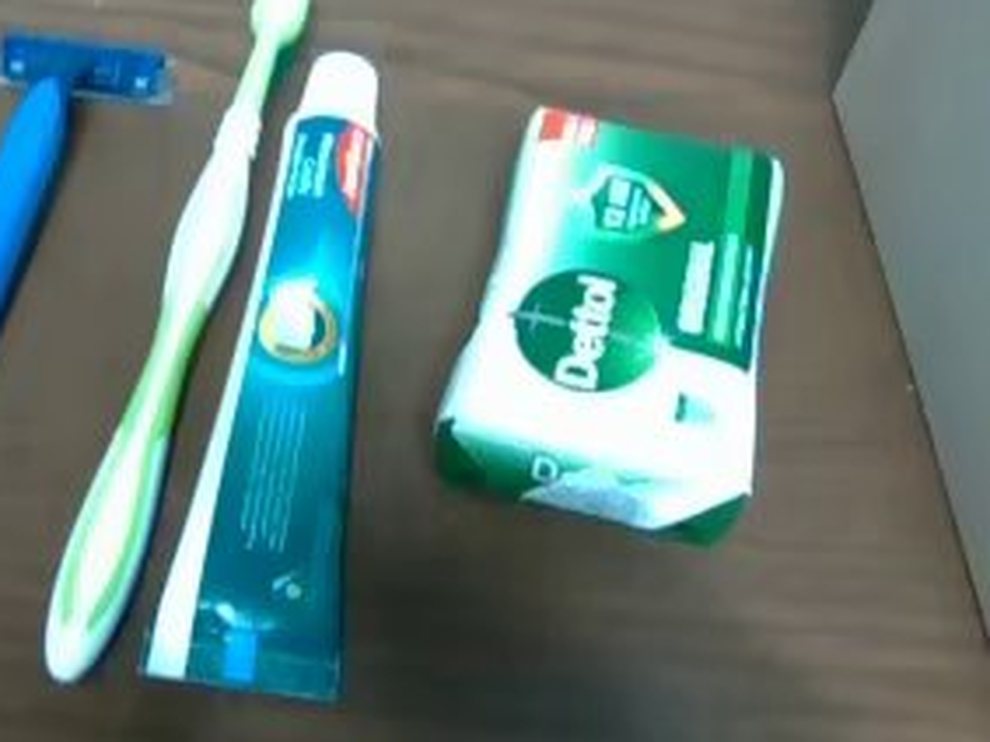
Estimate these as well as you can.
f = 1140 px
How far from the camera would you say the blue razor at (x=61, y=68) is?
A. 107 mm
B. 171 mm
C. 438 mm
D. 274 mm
D
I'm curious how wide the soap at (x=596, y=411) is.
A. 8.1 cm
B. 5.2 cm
B
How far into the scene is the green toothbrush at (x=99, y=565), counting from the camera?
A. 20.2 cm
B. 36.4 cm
A
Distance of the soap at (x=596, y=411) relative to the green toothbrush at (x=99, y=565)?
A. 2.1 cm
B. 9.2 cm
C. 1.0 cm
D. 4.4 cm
B
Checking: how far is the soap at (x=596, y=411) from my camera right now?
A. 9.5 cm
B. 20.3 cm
B
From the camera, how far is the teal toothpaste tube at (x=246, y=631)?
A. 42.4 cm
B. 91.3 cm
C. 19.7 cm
C
